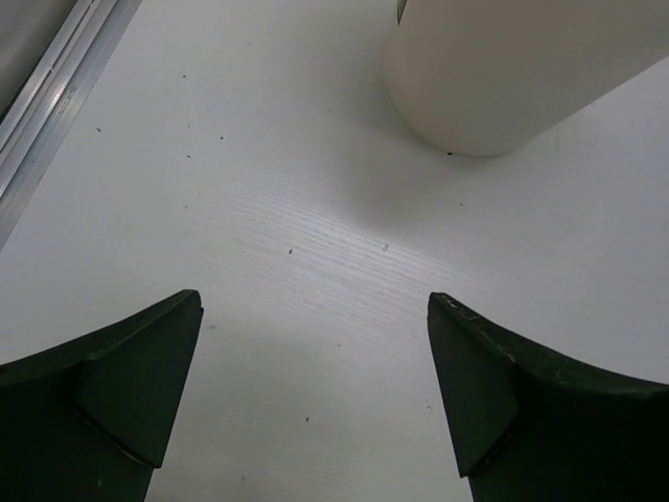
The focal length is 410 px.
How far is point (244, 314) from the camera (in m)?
0.30
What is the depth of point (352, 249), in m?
0.32
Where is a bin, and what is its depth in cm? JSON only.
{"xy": [502, 73], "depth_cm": 23.7}
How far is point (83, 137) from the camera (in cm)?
30.4
